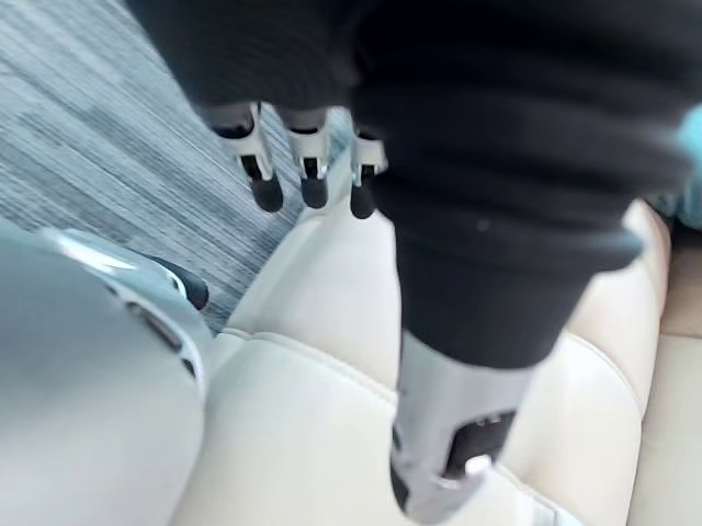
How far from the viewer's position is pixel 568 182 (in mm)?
47

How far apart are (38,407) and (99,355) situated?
5.3 cm

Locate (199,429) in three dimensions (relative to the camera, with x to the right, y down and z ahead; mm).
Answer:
(-81, 79, 169)

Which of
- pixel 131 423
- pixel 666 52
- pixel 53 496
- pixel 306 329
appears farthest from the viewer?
pixel 306 329

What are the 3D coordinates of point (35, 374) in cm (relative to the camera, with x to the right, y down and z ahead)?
(-8.5, 2.6, 8.7)

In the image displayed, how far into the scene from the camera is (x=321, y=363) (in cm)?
31.4

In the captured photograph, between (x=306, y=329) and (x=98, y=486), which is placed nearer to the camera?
(x=98, y=486)

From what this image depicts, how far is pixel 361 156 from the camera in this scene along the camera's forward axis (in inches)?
5.96

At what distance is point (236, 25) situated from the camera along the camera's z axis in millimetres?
57

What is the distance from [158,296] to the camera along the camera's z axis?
202 millimetres

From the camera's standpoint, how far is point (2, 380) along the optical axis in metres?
0.081

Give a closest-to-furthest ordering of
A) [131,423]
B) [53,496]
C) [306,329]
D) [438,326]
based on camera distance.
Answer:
[438,326]
[53,496]
[131,423]
[306,329]

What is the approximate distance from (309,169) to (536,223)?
0.127 metres

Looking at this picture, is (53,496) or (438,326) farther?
(53,496)

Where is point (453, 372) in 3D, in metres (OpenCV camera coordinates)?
(0.018, 0.019, 0.064)

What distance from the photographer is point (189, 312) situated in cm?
22.4

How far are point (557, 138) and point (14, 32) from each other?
0.693 metres

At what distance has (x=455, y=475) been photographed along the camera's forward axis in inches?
3.19

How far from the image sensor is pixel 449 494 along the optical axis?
0.273ft

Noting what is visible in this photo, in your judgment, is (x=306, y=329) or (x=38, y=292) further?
(x=306, y=329)

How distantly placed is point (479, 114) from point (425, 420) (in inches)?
2.42

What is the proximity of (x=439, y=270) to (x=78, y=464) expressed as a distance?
10.9 centimetres

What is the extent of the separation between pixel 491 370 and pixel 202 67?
83mm
